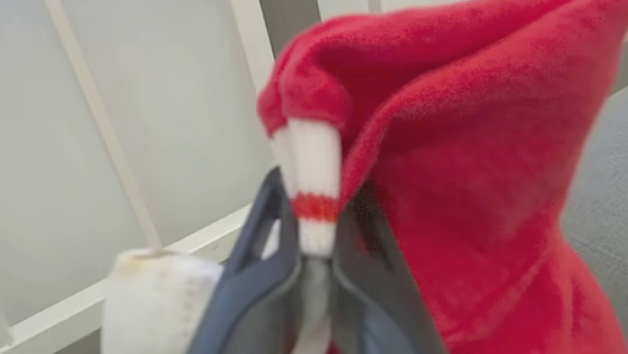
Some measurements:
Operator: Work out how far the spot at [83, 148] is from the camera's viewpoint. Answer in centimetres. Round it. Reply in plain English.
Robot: Maybe 89 centimeters.
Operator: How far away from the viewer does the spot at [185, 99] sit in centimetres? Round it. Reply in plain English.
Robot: Roughly 96 centimeters.
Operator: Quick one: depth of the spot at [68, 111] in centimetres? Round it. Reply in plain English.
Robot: Roughly 86 centimeters from the viewpoint.
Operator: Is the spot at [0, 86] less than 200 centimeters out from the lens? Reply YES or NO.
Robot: YES
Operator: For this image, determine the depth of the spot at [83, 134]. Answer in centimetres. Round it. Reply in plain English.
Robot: Estimated at 89 centimeters.
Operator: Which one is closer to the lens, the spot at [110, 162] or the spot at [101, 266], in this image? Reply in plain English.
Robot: The nearer one is the spot at [110, 162].
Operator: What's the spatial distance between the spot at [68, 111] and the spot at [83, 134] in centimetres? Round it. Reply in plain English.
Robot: Roughly 4 centimeters in a straight line.
